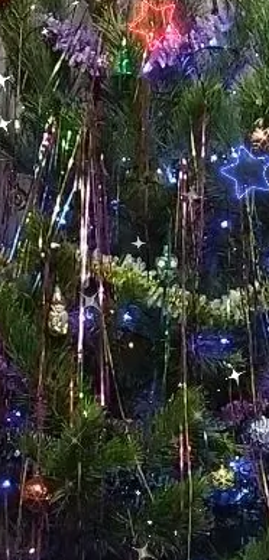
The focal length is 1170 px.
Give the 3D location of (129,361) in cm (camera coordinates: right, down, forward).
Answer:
(-1, 13, 182)

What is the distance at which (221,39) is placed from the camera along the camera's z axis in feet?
6.09

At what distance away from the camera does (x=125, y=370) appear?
71.6 inches

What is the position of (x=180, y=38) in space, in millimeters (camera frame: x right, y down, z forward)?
(70, -374, 1827)

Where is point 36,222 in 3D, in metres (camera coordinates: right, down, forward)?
(-0.14, -0.08, 1.70)

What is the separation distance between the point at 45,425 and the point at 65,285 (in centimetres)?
21

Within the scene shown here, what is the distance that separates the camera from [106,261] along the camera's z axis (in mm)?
1736

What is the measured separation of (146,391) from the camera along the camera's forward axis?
182cm

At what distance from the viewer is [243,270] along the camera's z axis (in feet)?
5.88

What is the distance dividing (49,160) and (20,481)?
0.50 m

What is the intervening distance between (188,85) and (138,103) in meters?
0.09

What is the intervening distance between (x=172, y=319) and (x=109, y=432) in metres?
0.21

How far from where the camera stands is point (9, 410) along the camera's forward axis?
5.82ft

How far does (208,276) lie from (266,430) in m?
0.26

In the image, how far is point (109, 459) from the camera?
156 centimetres

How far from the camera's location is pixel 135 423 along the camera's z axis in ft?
5.57

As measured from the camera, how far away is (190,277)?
5.75 ft

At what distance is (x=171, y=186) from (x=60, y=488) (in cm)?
53
